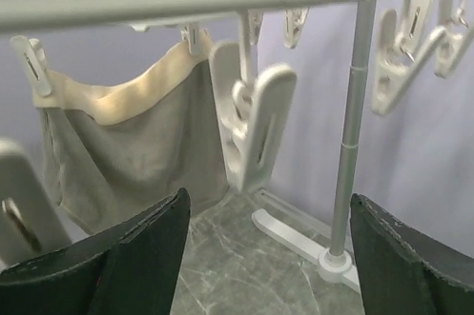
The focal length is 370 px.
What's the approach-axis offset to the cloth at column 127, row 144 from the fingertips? Around 8.0 in
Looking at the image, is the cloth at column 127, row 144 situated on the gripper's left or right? Left
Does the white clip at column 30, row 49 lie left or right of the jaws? Left
